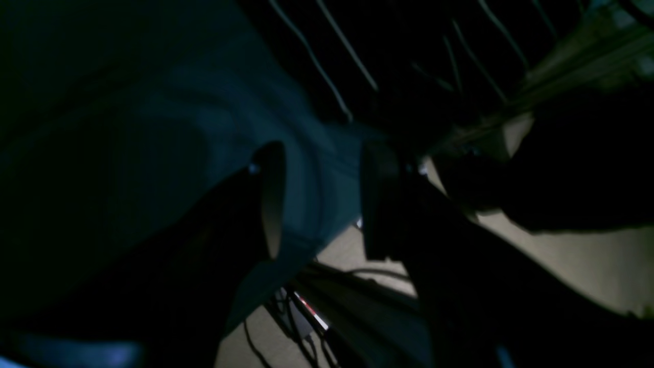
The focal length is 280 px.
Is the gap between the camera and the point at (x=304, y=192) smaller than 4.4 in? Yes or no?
no

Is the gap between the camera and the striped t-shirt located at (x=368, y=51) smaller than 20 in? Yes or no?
yes

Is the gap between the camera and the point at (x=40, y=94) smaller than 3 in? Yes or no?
no

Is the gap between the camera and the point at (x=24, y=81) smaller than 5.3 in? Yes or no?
no

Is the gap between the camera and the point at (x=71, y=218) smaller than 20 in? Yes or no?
yes

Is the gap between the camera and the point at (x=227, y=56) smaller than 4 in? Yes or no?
no

